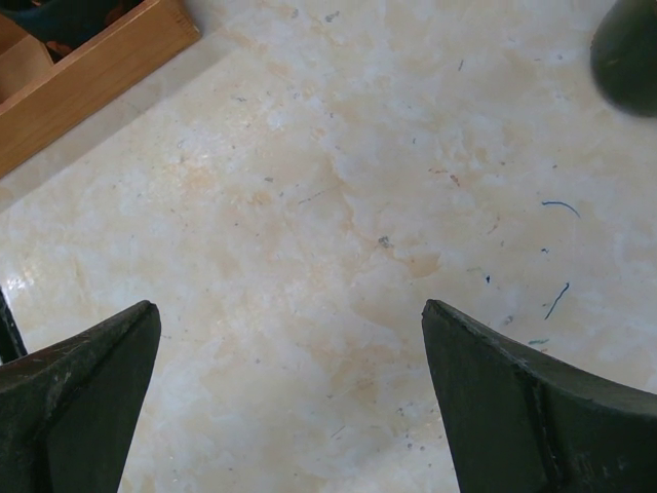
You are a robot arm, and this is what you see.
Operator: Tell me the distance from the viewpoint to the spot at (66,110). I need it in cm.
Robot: 30.1 cm.
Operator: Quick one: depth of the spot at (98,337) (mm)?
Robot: 102 mm.
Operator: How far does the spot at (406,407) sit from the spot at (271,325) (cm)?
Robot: 9.6 cm.
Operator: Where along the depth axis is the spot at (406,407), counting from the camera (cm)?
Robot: 26.7 cm.
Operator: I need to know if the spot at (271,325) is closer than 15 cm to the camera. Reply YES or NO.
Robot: NO.
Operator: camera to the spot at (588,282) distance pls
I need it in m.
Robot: 0.257 m.
